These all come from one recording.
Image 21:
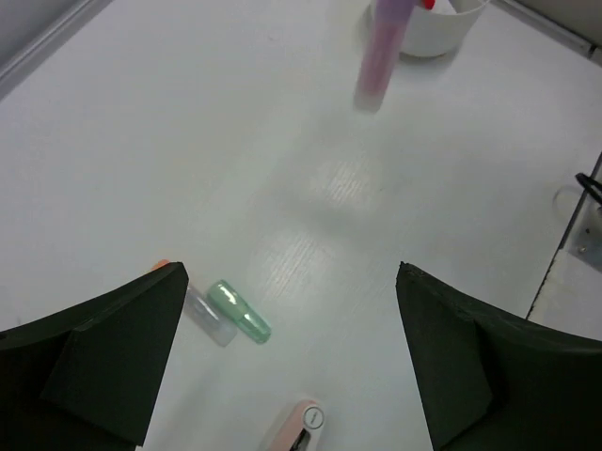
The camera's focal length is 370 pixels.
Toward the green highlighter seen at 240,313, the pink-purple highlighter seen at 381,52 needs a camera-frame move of 12.7 cm left, 22.3 cm down and 14.4 cm forward.
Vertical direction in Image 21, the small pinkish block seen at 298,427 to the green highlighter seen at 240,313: up.
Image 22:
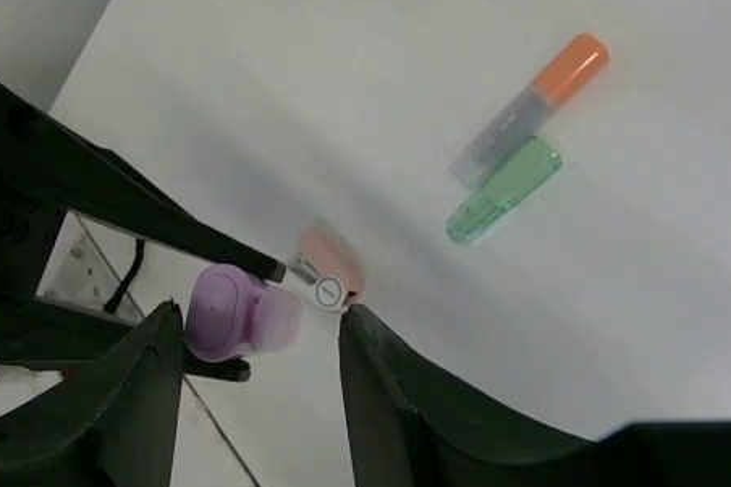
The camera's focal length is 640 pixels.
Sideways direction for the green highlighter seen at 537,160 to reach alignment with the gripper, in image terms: left.
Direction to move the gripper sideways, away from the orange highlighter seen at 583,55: left.
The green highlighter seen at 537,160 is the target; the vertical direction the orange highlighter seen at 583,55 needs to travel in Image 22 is down.
